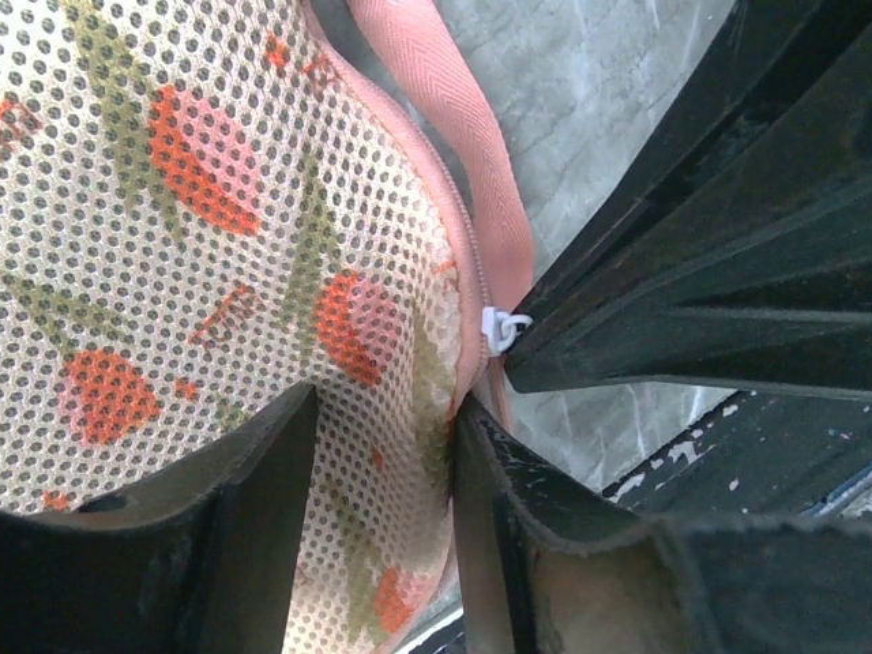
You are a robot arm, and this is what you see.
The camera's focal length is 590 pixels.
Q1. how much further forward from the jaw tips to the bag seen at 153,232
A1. Approximately 1.0 cm.

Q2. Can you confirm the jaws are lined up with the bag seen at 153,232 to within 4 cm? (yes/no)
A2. no

